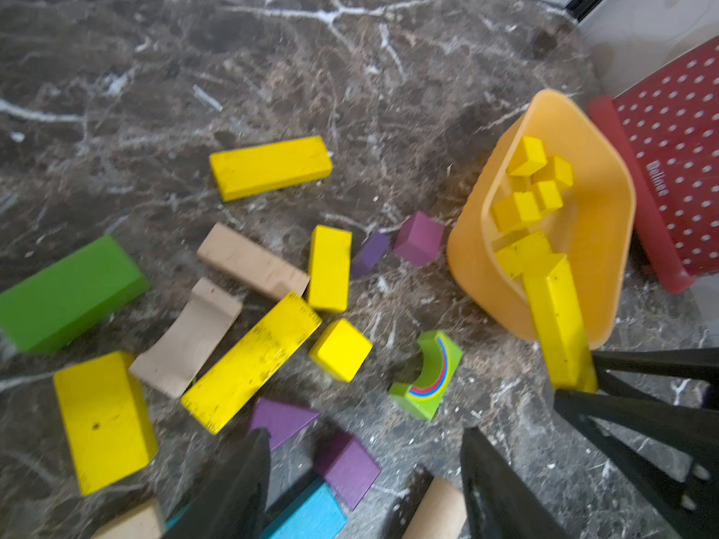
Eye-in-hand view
The surface at x=683, y=234 is how far from the camera? (in millimetres) Leave out the unit. Answer: 383
The surface at x=458, y=247 and the surface at x=710, y=241: how much farther off is the second one? (in millimetres) Leave out the unit. Answer: 94
How far is the surface at x=75, y=505 from where the picture was taken? (in millimetres) Leave out the unit. Answer: 169
Is it the case that the surface at x=410, y=24 is closer to the camera than the surface at x=336, y=85? Return a boolean. Answer: False
Give me the direct distance from the surface at x=75, y=505 to the surface at x=458, y=247. (in millimetres) Leave out the unit. Answer: 296
How far is the surface at x=327, y=189 from where the picture was taken? (in millimetres) Leave out the unit. Answer: 273
